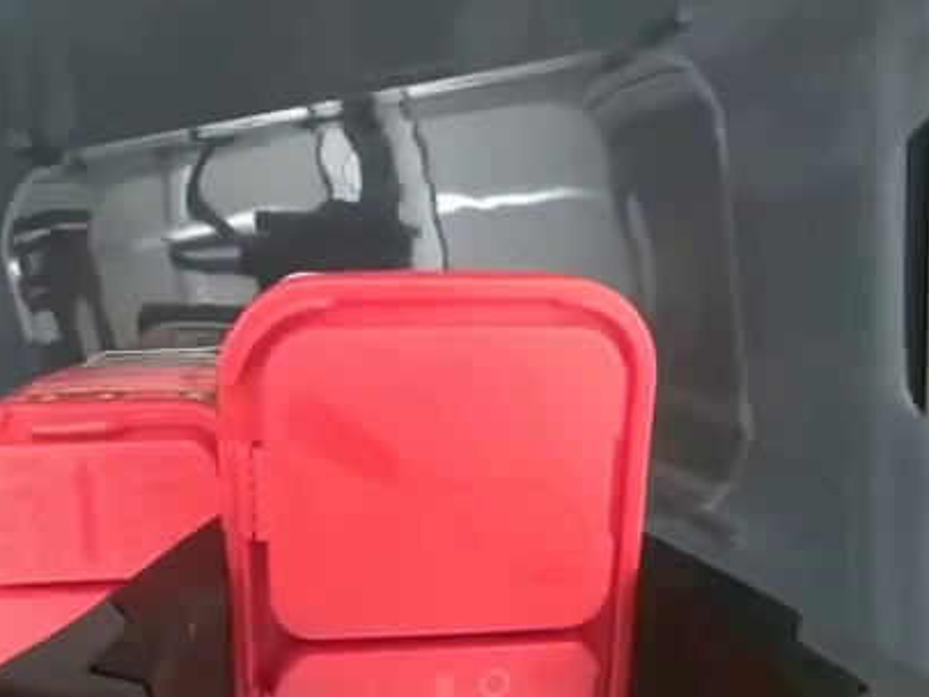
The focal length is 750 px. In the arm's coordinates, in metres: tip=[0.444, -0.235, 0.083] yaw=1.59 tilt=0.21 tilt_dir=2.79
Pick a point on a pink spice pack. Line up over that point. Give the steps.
Pink spice pack: at (430, 539)
Spot straight below the gripper: (440, 542)
Error right in the picture: about -0.007 m
Error up in the picture: about 0.010 m
Picture right, in the arm's axes = (cos(yaw), sin(yaw)) = (cos(1.59), sin(1.59)) = (-0.019, 1.000)
Picture up, in the arm's axes = (-sin(yaw), cos(yaw)) = (-1.000, -0.019)
Move = error right * picture right + error up * picture up = -0.007 * (-0.019, 1.000) + 0.010 * (-1.000, -0.019) = (-0.010, -0.007) m
New position = tip + move = (0.444, -0.235) + (-0.010, -0.007) = (0.434, -0.242) m
Distance to move = sqrt((-0.010)^2 + (-0.007)^2) = 0.012 m
Lined up before moving (within 0.02 m)? 0.012 < 0.02, so yes
